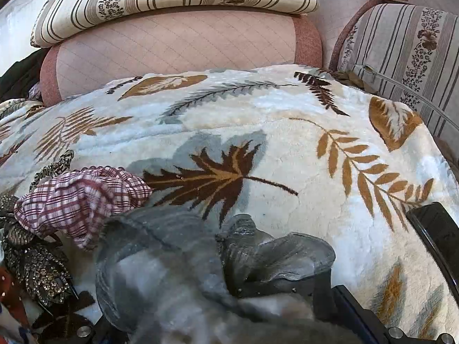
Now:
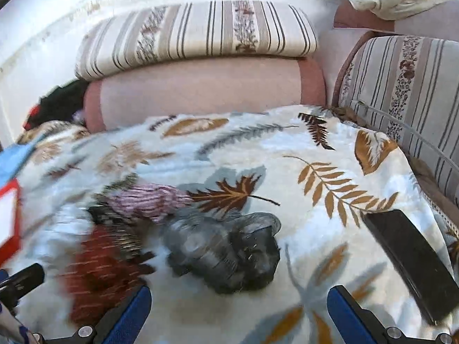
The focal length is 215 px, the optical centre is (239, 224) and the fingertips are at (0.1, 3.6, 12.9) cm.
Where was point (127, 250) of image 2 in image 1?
[51, 292]
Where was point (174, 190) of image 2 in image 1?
[115, 179]
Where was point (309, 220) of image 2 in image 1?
[346, 221]
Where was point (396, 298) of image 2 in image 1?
[454, 333]
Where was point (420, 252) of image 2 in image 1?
out of view
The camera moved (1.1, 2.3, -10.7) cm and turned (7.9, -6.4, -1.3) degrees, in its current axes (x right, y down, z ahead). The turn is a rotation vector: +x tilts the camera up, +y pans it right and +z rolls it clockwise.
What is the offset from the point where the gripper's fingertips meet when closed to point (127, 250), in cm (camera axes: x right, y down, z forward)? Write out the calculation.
In image 1: (51, 292)
Lens distortion: too large to triangulate
Depth by eye ≈ 19.2 cm
Right of the camera ≈ -11.2 cm
Down from the camera ≈ 2.6 cm
Offset = (right, down, depth) - fingertips = (-11.2, 2.6, 19.2) - (0.1, 3.6, 12.9) = (-11.3, -1.0, 6.3) cm
Between the fingers? no
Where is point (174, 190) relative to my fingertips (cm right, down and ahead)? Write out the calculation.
In image 1: (115, 179)
Lens distortion: too large to triangulate
Depth by eye ≈ 20.6 cm
Right of the camera ≈ -6.5 cm
Down from the camera ≈ -3.4 cm
Offset = (right, down, depth) - fingertips = (-6.5, -3.4, 20.6) - (0.1, 3.6, 12.9) = (-6.6, -7.0, 7.7) cm
Between the fingers? no
